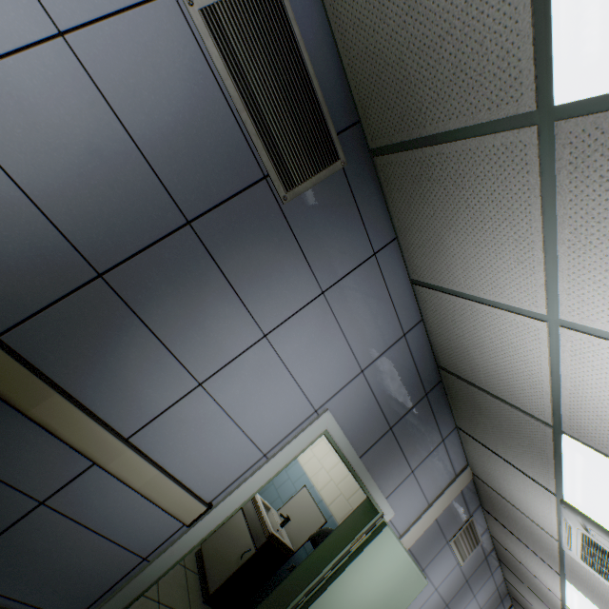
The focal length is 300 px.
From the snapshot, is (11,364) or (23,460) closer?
(11,364)

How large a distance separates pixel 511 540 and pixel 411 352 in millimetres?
3723

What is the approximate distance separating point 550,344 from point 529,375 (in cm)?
36

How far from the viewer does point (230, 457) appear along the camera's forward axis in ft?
6.91

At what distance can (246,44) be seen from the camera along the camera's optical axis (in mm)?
1464

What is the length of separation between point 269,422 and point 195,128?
6.10 feet

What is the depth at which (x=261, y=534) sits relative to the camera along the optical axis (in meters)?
3.58

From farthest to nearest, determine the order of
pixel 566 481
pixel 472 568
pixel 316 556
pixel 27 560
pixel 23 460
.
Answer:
pixel 472 568, pixel 316 556, pixel 566 481, pixel 27 560, pixel 23 460

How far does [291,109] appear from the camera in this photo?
5.40ft

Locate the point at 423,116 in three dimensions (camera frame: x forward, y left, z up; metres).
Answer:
(1.48, -0.58, 0.91)

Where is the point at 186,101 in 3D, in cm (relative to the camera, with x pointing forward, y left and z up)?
(142, 55, 95)

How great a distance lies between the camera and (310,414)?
234cm

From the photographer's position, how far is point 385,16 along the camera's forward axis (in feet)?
4.41

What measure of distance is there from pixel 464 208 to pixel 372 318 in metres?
1.02

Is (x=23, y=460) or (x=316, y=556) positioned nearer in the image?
(x=23, y=460)

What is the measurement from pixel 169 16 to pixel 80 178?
80cm

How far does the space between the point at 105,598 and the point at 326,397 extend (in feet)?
6.26

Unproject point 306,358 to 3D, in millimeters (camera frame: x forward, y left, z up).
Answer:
(2176, -17, -384)

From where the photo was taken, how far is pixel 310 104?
1.68m

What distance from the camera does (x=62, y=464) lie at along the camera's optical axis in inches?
63.6

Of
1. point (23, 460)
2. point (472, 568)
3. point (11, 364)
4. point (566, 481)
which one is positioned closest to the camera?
point (11, 364)

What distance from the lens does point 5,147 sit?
1.19m

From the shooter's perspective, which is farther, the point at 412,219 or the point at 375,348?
the point at 375,348
